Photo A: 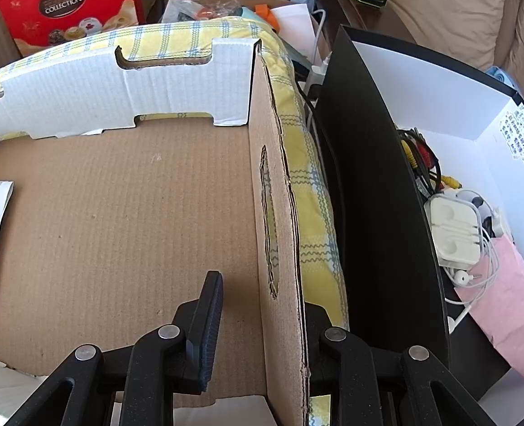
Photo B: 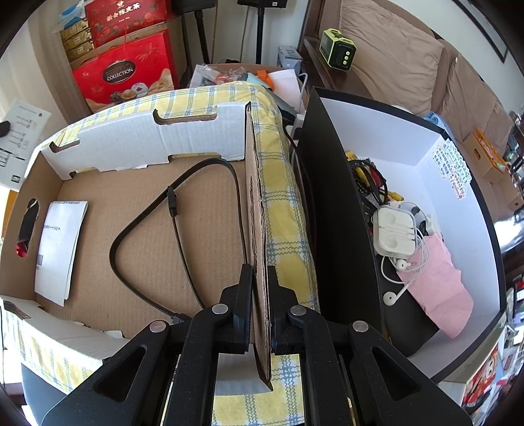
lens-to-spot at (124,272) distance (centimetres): 13
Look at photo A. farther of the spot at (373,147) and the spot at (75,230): spot at (373,147)
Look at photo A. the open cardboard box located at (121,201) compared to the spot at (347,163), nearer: open cardboard box located at (121,201)
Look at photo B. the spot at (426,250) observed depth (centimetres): 20
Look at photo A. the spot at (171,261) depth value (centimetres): 13
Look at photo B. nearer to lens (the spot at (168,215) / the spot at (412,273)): spot at (168,215)
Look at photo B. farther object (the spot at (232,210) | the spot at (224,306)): spot at (232,210)
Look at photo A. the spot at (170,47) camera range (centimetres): 22
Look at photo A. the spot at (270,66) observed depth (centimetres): 21
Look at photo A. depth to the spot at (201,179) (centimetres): 16
